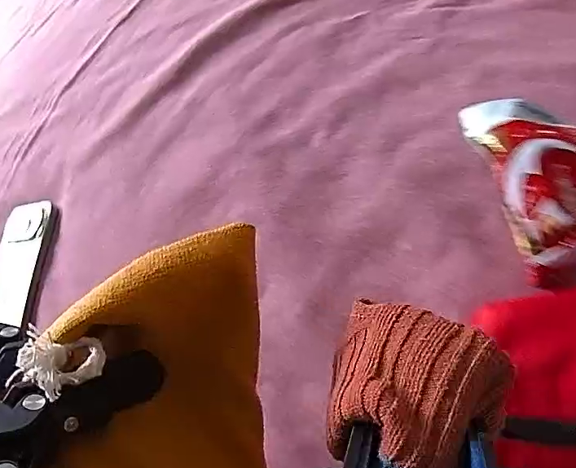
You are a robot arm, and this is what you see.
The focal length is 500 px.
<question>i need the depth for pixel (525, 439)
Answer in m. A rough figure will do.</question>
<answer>0.15 metres</answer>
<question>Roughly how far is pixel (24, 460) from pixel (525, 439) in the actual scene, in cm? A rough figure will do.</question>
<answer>16 centimetres</answer>
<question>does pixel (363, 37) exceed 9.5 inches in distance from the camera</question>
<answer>Yes</answer>
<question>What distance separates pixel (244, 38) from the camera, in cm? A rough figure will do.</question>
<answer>38 centimetres</answer>
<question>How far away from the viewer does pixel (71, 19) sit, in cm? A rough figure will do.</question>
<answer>57 centimetres</answer>
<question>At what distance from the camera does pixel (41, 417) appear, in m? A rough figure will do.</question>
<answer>0.12 metres</answer>
